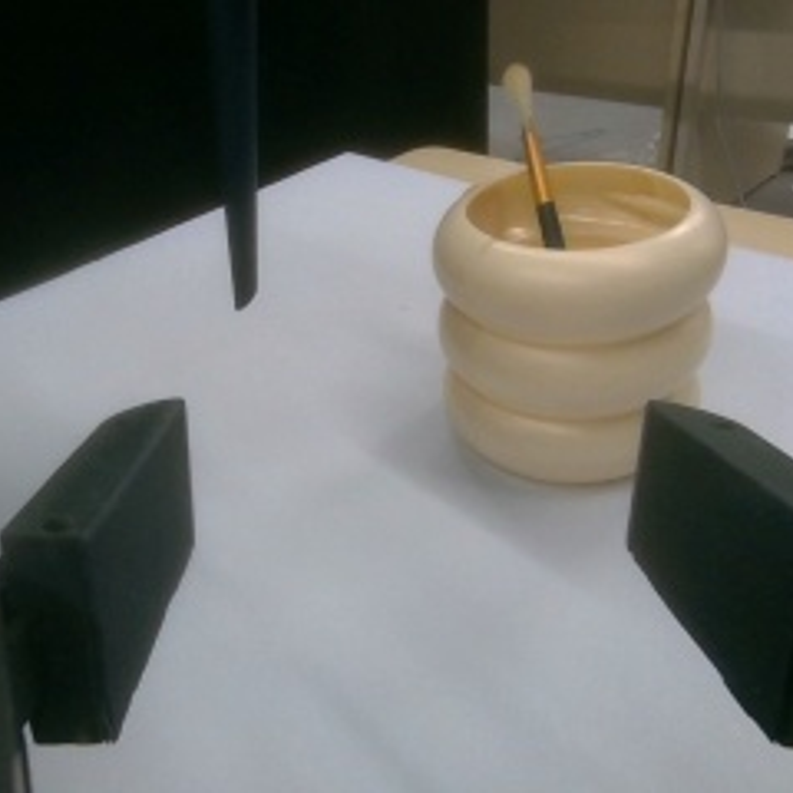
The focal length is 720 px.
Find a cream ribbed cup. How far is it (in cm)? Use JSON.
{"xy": [579, 315], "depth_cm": 22.8}
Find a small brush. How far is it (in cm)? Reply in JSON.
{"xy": [530, 140], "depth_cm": 28.0}
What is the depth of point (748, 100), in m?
1.403
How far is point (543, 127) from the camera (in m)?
2.339
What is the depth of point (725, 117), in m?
1.454
